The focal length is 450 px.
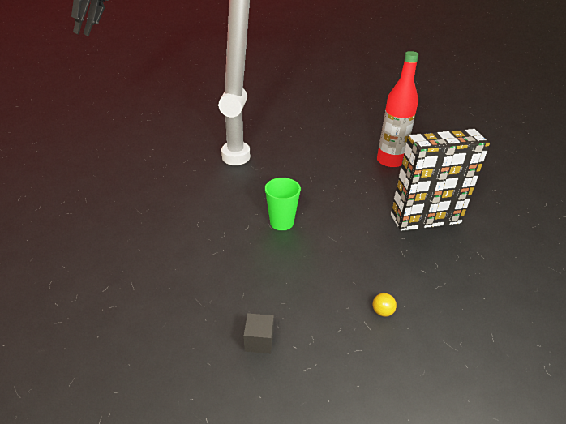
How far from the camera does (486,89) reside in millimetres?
1629

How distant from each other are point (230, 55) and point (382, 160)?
0.50 metres

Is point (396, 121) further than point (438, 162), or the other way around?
point (396, 121)

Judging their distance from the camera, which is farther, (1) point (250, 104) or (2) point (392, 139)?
(1) point (250, 104)

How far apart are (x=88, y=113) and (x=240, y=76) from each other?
0.64 meters

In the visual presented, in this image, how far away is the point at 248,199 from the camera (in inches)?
44.18

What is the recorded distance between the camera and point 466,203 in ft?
3.38

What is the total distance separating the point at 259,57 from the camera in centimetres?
182.5

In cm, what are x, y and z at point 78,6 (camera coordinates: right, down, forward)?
(-47.5, -47.6, 102.7)

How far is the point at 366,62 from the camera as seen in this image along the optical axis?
180.8 centimetres

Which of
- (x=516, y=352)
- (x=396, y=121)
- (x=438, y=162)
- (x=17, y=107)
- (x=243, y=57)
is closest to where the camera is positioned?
(x=516, y=352)

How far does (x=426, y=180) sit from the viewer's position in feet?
3.16

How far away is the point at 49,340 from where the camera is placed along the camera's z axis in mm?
806

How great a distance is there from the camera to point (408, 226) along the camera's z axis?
104.3cm

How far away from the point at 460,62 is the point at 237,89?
3.702 feet

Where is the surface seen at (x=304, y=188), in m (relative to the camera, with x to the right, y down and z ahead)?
(0.055, -0.061, 1.162)

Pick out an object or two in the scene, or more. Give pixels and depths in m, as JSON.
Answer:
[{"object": "cup", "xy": [282, 207], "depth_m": 0.983}, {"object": "ball", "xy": [384, 305], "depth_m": 0.837}, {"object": "bottle", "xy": [399, 115], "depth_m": 1.144}, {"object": "box", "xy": [437, 177], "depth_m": 0.964}]

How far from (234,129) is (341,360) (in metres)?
0.65
